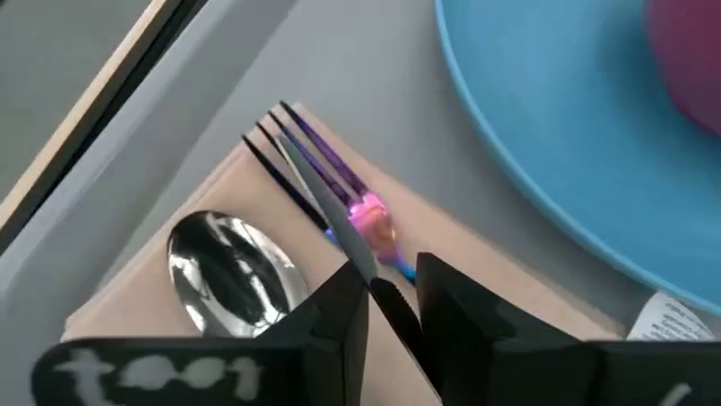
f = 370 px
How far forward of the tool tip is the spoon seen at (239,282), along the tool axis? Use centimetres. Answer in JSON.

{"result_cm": 1.2}

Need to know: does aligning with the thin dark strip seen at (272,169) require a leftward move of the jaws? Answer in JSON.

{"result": true}

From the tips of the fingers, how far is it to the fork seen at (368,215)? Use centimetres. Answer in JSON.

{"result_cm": 3.6}

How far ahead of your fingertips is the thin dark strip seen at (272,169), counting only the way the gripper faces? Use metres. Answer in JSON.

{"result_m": 0.048}

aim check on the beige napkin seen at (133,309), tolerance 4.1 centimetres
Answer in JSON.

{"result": false}

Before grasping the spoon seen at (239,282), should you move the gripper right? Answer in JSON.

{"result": false}

